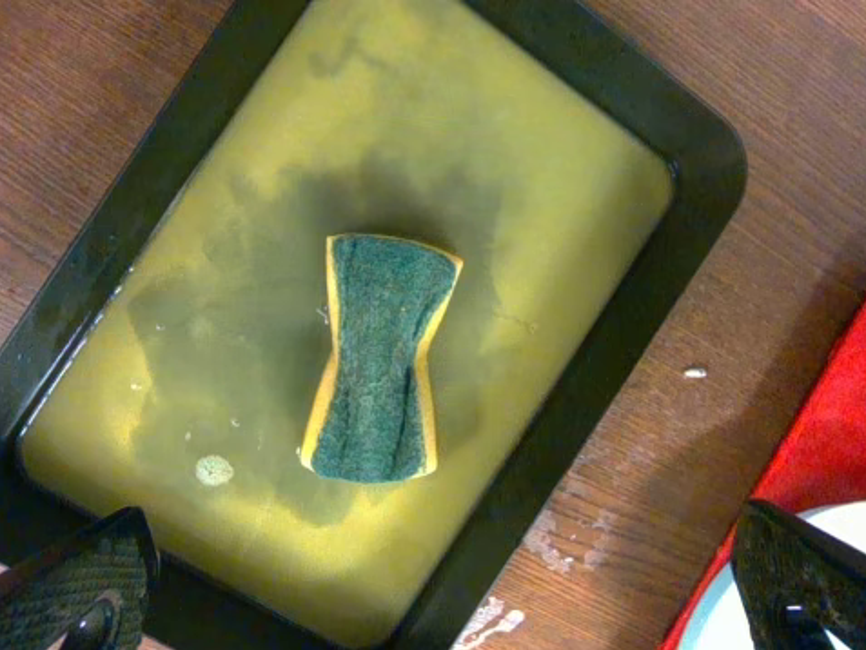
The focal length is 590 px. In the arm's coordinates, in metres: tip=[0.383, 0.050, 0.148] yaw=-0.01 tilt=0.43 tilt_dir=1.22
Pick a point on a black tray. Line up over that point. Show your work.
Black tray: pixel (0, 516)
Spot straight below the gripper: (393, 403)
Error right in the image ≈ -0.138 m
Error up in the image ≈ -0.039 m
Image right, in the arm's axes = (cos(yaw), sin(yaw)) = (cos(-0.01), sin(-0.01)) = (1.000, -0.010)
Image up, in the arm's axes = (-sin(yaw), cos(yaw)) = (0.010, 1.000)
Move = error right * image right + error up * image up = -0.138 * (1.000, -0.010) + (-0.039) * (0.010, 1.000) = (-0.138, -0.038) m
Goal = tip + move = (0.383, 0.050) + (-0.138, -0.038) = (0.245, 0.012) m
Length of the move = sqrt((-0.138)^2 + (-0.038)^2) = 0.143 m
Lined up already (within 0.02 m)? 0.143 >= 0.02, so no
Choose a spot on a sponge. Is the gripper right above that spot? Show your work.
Sponge: pixel (393, 278)
Spot straight below the gripper: (393, 403)
Error right in the image ≈ 0.000 m
Error up in the image ≈ 0.045 m
Image right, in the arm's axes = (cos(yaw), sin(yaw)) = (cos(-0.01), sin(-0.01)) = (1.000, -0.010)
Image up, in the arm's axes = (-sin(yaw), cos(yaw)) = (0.010, 1.000)
Move = error right * image right + error up * image up = 0.000 * (1.000, -0.010) + 0.045 * (0.010, 1.000) = (0.000, 0.045) m
Goal = tip + move = (0.383, 0.050) + (0.000, 0.045) = (0.383, 0.095) m
Length of the move = sqrt(0.000^2 + 0.045^2) = 0.045 m
Lined up (within 0.02 m)? 0.045 >= 0.02, so no
